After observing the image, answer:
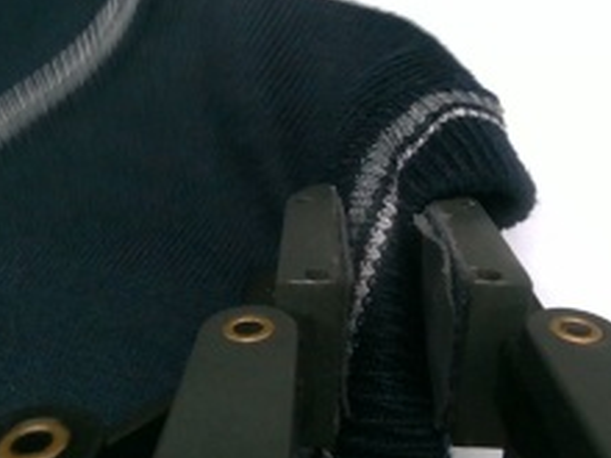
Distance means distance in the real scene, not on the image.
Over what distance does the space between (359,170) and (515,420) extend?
0.056 metres

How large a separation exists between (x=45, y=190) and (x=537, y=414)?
118 mm

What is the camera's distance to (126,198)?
0.464 feet

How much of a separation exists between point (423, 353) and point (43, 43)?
13.4 cm

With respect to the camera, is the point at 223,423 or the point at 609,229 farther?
the point at 609,229

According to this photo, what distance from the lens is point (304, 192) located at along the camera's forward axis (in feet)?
0.368

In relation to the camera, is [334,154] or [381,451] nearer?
[381,451]

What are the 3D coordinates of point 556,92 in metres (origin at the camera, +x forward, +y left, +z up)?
(0.154, -0.065, 0.035)

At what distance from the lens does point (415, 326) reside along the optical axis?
0.094 m

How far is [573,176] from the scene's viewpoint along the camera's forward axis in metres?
0.143

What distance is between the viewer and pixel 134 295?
0.414 feet

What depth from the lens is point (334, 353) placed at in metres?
0.081

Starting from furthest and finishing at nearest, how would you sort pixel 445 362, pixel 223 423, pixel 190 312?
pixel 190 312 > pixel 445 362 > pixel 223 423

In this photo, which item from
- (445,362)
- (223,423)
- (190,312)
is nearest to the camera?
(223,423)

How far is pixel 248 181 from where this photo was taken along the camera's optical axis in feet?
0.469

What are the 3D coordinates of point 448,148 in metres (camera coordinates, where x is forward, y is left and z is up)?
(0.105, -0.025, 0.014)

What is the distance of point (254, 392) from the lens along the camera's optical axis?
0.062 metres

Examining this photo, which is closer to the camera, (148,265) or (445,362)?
(445,362)

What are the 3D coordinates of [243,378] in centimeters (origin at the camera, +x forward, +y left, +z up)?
(6.5, 0.7, -1.6)

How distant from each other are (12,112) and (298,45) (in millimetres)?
72

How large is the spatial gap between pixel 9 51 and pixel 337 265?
5.06 inches

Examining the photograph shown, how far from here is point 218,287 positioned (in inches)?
5.04

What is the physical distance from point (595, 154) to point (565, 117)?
0.012 meters
